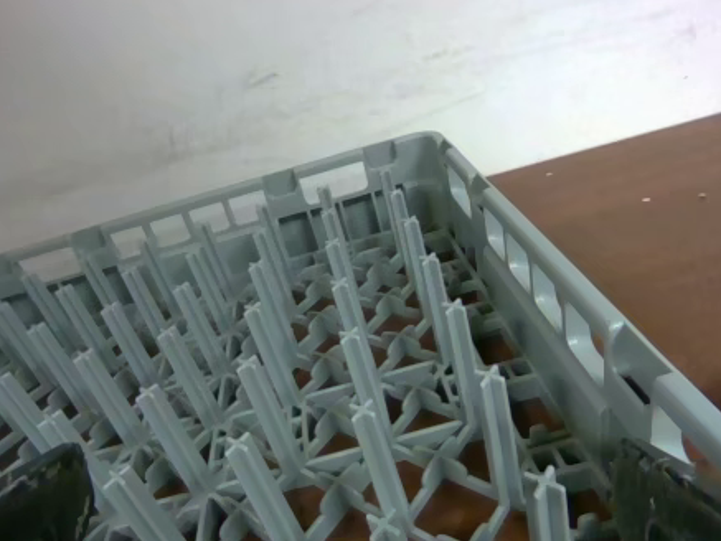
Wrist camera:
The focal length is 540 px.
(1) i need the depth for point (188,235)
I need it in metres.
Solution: About 0.497 metres.
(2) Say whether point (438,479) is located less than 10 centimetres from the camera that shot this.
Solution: No.
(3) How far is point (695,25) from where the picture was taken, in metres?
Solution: About 0.564 metres.
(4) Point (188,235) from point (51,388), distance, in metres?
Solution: About 0.173 metres.
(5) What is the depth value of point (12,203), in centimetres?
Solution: About 58.4 centimetres.
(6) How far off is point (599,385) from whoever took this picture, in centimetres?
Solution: About 23.4 centimetres.
